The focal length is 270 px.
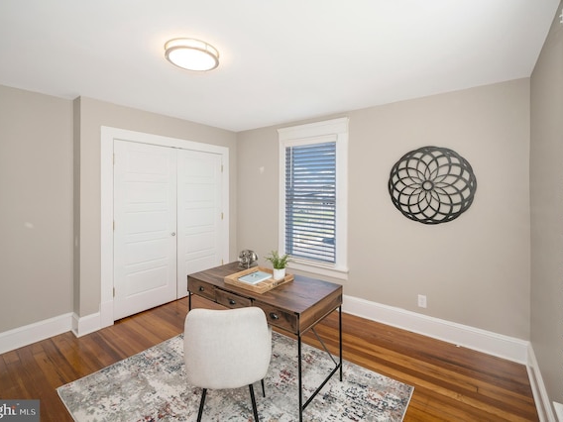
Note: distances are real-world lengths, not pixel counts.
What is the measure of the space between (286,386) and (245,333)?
89cm

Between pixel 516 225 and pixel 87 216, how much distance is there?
4099 mm

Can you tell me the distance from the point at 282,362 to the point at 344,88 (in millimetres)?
2538

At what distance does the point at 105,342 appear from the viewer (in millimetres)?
2703

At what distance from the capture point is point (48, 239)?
2.84 m

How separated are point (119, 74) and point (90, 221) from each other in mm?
1544

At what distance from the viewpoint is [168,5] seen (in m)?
1.46

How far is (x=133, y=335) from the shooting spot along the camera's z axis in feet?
9.31

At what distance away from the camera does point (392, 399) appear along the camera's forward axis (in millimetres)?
1873

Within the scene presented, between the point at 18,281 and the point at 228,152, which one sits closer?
the point at 18,281

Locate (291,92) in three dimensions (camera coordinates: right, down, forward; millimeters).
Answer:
(107, -1171, 2658)

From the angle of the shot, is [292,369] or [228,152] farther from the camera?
[228,152]

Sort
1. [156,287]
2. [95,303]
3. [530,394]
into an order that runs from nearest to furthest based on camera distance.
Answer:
1. [530,394]
2. [95,303]
3. [156,287]

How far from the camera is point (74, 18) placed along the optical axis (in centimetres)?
158

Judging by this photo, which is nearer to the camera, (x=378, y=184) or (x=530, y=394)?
(x=530, y=394)

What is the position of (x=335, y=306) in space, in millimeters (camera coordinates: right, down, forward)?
(418, 734, 2056)

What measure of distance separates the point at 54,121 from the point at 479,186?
13.9 feet

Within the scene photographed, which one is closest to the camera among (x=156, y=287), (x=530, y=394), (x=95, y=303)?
(x=530, y=394)

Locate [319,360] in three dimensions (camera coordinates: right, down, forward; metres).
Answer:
(0.34, 1.30, 2.33)

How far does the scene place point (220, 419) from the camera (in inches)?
68.6

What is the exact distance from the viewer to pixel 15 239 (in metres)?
2.65

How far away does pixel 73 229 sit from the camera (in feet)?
9.80

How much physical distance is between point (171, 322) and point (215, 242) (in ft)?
4.48
